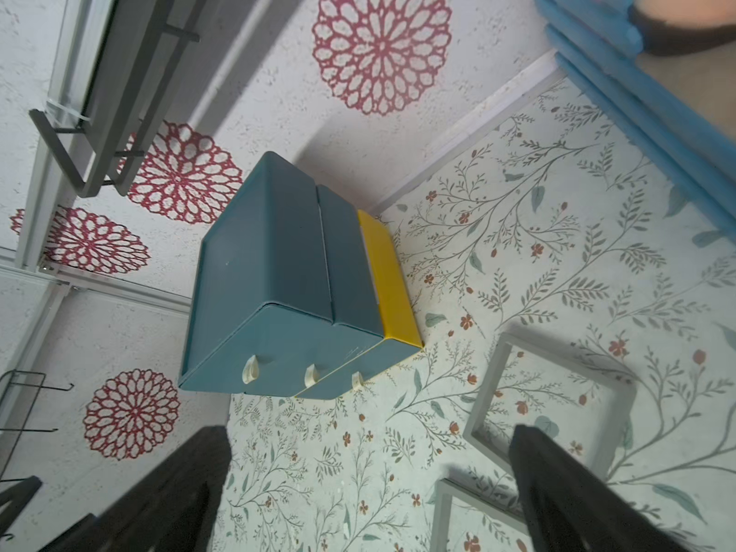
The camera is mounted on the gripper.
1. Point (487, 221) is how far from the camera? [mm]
390
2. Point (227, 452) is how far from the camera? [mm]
99
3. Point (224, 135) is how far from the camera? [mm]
462
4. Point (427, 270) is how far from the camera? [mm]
436
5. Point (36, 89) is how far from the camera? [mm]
382
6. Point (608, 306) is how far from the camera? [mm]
279
